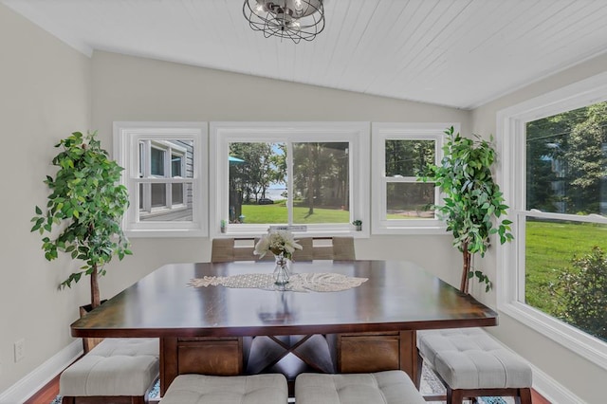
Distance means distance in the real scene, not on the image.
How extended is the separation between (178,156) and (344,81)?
1846mm

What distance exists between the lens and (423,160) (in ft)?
12.1

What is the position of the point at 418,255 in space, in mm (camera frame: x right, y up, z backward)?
(1198, -557, -3562)

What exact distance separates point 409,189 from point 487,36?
75.1 inches

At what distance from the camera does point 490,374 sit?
5.27 feet

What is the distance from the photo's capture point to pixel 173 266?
2574 mm

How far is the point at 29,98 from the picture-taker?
247cm

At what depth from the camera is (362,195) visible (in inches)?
140

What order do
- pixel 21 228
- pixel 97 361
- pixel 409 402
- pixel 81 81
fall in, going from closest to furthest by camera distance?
pixel 409 402 < pixel 97 361 < pixel 21 228 < pixel 81 81

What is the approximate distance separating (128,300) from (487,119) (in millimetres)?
3230

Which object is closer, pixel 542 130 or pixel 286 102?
pixel 542 130

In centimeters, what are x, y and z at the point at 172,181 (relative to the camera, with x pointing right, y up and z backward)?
(-136, 21, -355)

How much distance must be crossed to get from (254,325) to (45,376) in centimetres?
223

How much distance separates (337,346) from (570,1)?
1.92 meters

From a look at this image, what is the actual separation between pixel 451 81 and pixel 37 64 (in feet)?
10.4

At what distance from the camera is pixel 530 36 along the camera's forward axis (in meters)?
1.87

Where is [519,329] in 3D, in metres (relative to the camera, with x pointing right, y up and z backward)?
(1.73, -1.02, -2.74)

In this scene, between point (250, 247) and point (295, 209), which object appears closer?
point (250, 247)

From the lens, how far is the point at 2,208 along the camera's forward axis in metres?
2.22

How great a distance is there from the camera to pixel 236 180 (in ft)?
12.0

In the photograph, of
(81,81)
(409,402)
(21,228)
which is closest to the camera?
(409,402)

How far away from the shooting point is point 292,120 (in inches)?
135

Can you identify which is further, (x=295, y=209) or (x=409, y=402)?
(x=295, y=209)
